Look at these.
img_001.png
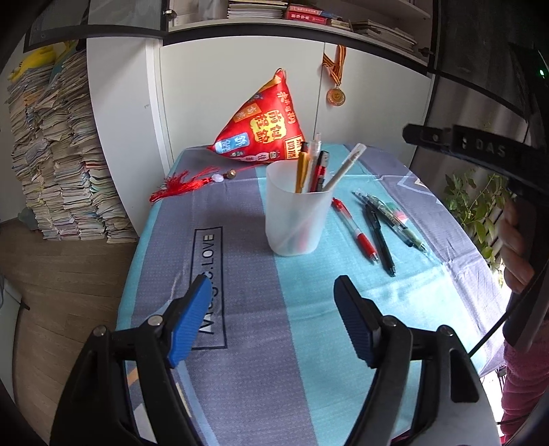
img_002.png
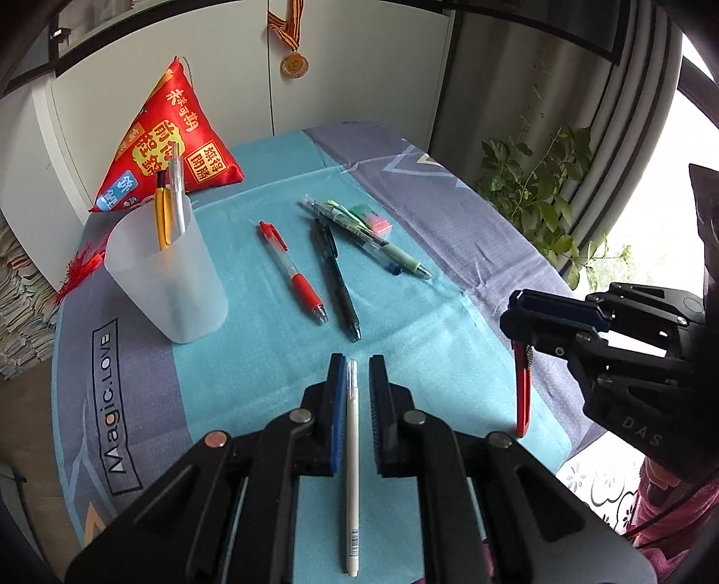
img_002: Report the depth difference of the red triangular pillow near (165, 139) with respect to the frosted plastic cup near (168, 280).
Roughly 3.1 in
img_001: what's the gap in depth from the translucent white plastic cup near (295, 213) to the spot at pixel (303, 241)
Roughly 1.3 in
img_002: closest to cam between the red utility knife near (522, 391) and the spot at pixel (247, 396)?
The red utility knife near (522, 391)
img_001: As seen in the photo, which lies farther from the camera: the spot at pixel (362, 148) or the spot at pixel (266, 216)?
The spot at pixel (266, 216)
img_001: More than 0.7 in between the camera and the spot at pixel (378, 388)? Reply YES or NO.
YES
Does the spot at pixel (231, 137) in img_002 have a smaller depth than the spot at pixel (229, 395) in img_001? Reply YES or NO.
NO
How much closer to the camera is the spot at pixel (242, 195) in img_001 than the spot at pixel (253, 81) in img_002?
4.6 in
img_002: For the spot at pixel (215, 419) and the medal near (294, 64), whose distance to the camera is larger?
The medal near (294, 64)
